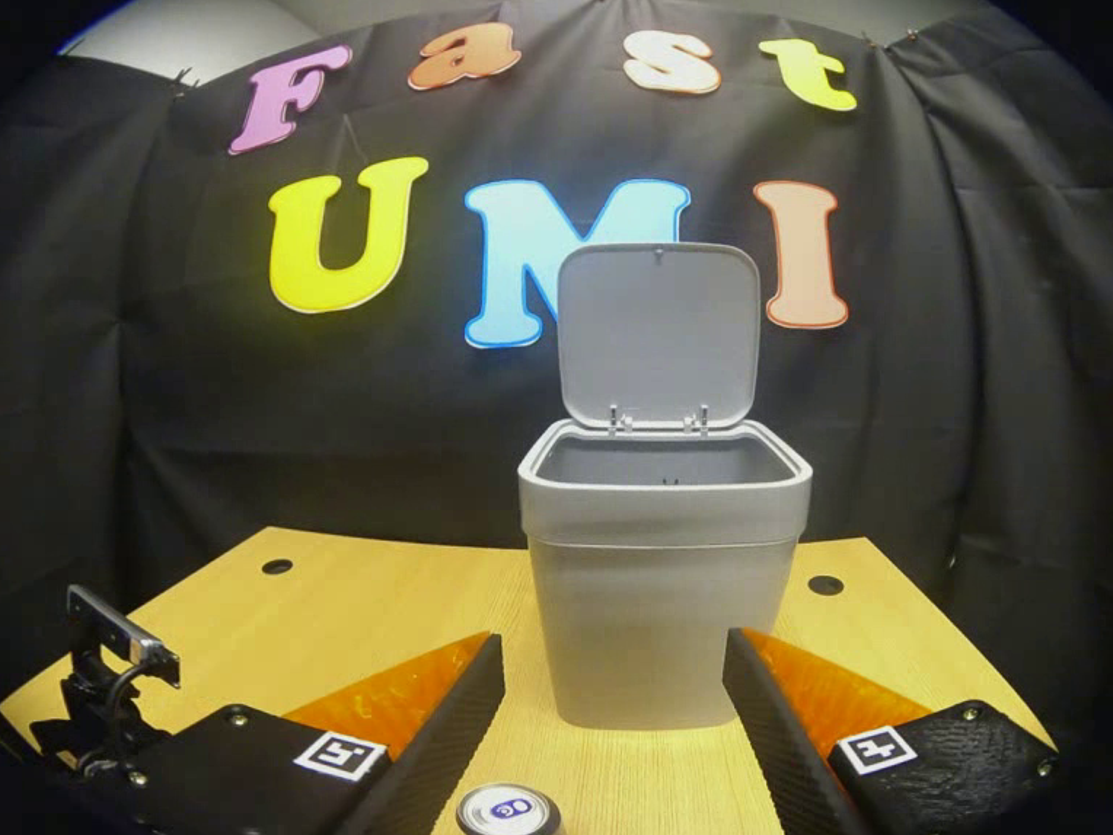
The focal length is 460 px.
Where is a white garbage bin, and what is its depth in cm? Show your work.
Pixel: (663, 488)
Endpoints: (520, 486), (809, 486)
Size in the image = 809 - 520 = 289 px
Physical size: about 18.1 cm
Depth = focal length * physical size / size in the image = 460 * 18.1 / 289 = 28.8 cm
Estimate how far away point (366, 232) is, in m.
0.583
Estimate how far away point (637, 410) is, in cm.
44.9
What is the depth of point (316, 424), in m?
0.644
